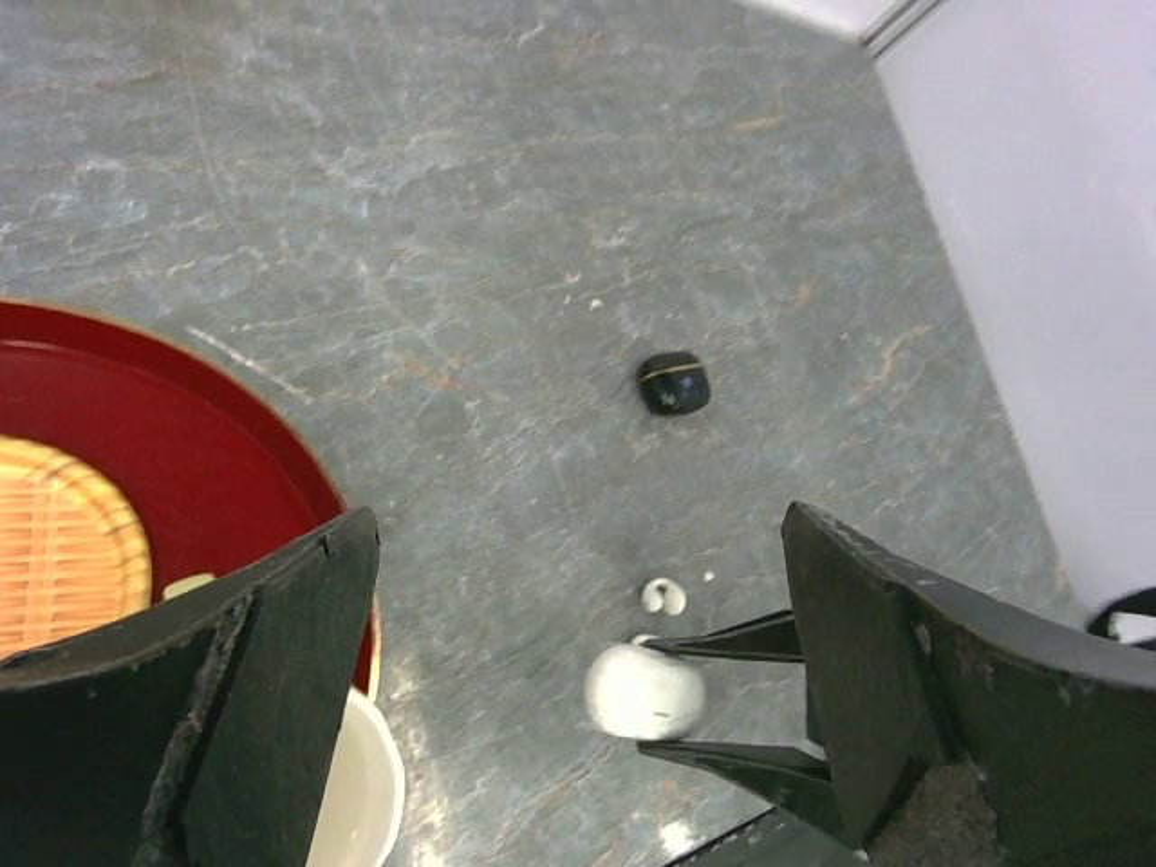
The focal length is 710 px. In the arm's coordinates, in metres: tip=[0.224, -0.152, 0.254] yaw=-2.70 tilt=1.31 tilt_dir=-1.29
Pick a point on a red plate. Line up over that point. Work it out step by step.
Red plate: at (223, 483)
Spot straight below the gripper: (336, 640)
Offset right in the image ≈ -0.062 m
Offset up in the image ≈ 0.069 m
Image right, in the arm's axes = (cos(yaw), sin(yaw)) = (cos(-2.70), sin(-2.70)) = (-0.904, -0.427)
Image up, in the arm's axes = (-sin(yaw), cos(yaw)) = (0.427, -0.904)
Move = offset right * image right + offset up * image up = -0.062 * (-0.904, -0.427) + 0.069 * (0.427, -0.904) = (0.086, -0.036) m
Goal = tip + move = (0.224, -0.152) + (0.086, -0.036) = (0.310, -0.188) m
Distance to move = sqrt(0.086^2 + (-0.036)^2) = 0.093 m
Lined up before moving (within 0.02 m)? 0.093 >= 0.02, so no
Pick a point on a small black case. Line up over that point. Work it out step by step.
Small black case: at (672, 378)
Spot straight below the gripper: (336, 640)
Offset right in the image ≈ 0.195 m
Offset up in the image ≈ 0.180 m
Image right, in the arm's axes = (cos(yaw), sin(yaw)) = (cos(-2.70), sin(-2.70)) = (-0.904, -0.427)
Image up, in the arm's axes = (-sin(yaw), cos(yaw)) = (0.427, -0.904)
Move = offset right * image right + offset up * image up = 0.195 * (-0.904, -0.427) + 0.180 * (0.427, -0.904) = (-0.099, -0.246) m
Goal = tip + move = (0.224, -0.152) + (-0.099, -0.246) = (0.125, -0.398) m
Distance to move = sqrt((-0.099)^2 + (-0.246)^2) = 0.265 m
Lined up before moving (within 0.02 m)? 0.265 >= 0.02, so no
